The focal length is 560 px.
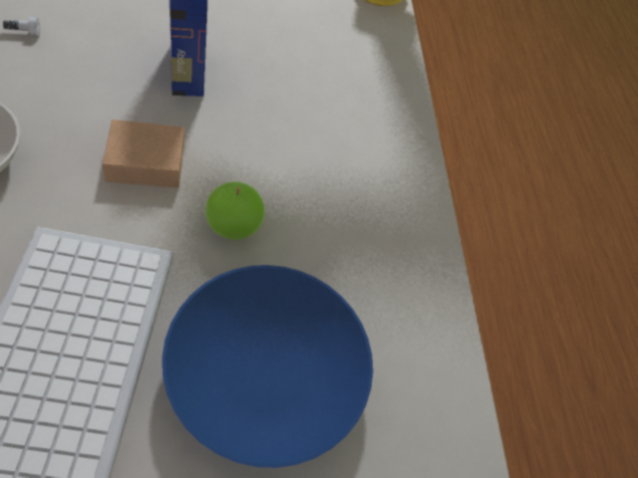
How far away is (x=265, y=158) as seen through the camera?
65.7cm

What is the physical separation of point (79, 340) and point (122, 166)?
0.187 meters

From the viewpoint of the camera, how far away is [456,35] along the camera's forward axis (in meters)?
2.338

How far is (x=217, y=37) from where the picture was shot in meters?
0.757

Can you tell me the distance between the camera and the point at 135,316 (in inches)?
19.81

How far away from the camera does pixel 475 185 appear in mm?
1882

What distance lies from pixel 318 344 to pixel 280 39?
1.494 feet

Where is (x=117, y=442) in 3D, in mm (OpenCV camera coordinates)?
(-162, 163, 448)

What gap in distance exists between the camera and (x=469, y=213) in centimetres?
180.9

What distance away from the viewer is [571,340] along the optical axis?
1621mm

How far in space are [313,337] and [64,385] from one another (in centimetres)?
22.0

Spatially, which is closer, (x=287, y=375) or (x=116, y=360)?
(x=116, y=360)

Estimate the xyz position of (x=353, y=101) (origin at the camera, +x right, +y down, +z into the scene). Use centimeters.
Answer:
(4.6, -18.3, 74.2)

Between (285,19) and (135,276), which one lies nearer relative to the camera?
(135,276)

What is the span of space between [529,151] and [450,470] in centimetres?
174.2

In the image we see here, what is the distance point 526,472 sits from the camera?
1381 mm

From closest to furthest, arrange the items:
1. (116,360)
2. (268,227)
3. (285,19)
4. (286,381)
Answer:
(116,360) → (286,381) → (268,227) → (285,19)

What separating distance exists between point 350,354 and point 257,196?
0.592 feet

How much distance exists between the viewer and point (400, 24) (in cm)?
85.8

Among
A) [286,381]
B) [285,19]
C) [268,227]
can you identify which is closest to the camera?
[286,381]

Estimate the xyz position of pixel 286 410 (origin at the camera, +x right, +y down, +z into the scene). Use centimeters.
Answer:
(-2.9, 15.3, 49.7)

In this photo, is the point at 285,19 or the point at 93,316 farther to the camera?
the point at 285,19

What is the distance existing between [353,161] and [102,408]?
0.391 m
